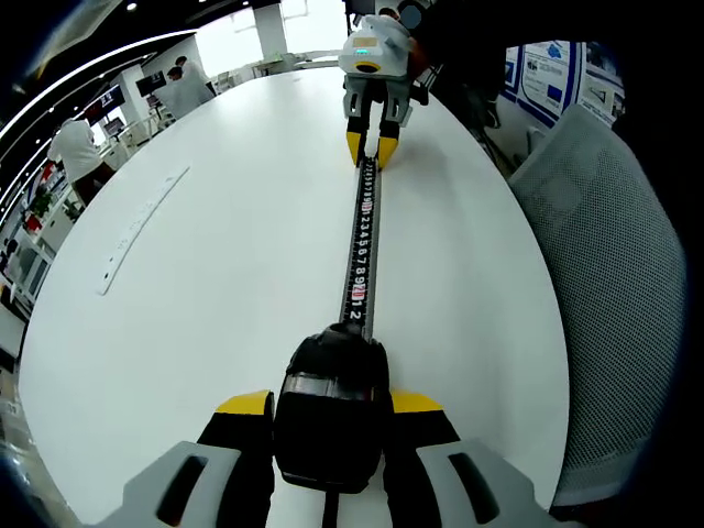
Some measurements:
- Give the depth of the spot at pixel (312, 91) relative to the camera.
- approximately 595 millimeters
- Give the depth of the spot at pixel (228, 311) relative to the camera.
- approximately 189 millimeters
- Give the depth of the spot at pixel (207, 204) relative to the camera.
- approximately 280 millimeters
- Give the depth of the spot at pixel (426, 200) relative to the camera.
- approximately 246 millimeters
